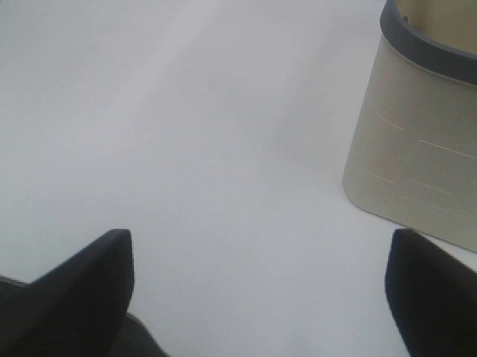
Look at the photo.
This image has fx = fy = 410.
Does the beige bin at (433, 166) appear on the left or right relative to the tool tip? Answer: right
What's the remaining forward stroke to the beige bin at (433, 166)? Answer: about 8 inches
